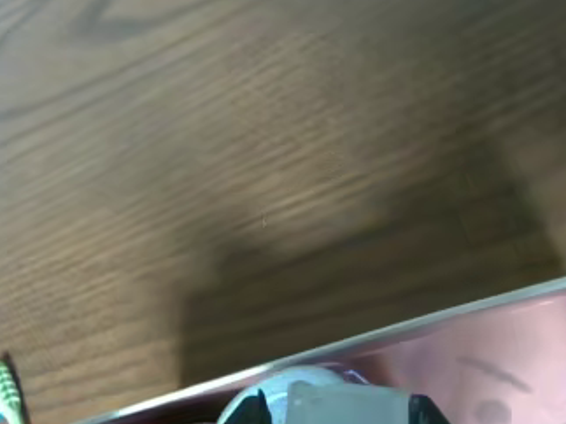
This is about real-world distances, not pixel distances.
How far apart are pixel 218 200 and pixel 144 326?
0.07m

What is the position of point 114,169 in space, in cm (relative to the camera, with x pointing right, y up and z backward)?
(-9.1, 2.3, -32.4)

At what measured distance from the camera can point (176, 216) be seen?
0.30m

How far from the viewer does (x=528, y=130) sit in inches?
9.03

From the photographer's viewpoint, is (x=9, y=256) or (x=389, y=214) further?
(x=9, y=256)

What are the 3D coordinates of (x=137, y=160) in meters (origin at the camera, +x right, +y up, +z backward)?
(-0.077, 0.028, -0.318)

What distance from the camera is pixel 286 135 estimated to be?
280 mm

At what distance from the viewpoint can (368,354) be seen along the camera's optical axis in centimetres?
23.5

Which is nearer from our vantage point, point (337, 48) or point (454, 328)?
point (454, 328)

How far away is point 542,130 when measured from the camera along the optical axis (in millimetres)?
227

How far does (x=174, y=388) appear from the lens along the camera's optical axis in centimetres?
28.1

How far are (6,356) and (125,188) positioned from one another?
119mm

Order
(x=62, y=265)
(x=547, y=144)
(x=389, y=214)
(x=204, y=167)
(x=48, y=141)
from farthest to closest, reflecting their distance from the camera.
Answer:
(x=48, y=141) → (x=62, y=265) → (x=204, y=167) → (x=389, y=214) → (x=547, y=144)

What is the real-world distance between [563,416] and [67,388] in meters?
0.24

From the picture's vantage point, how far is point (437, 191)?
24.2cm

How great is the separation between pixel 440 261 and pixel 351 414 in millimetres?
171

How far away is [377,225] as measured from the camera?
9.87 inches

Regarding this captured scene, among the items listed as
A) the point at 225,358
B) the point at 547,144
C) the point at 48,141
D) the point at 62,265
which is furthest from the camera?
the point at 48,141

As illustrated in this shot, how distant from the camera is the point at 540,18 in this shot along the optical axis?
9.30 inches

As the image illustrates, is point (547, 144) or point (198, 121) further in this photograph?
point (198, 121)

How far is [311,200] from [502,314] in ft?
0.33

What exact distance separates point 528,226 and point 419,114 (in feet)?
0.23

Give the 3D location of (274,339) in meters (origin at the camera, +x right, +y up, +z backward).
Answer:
(-0.003, -0.059, -0.262)
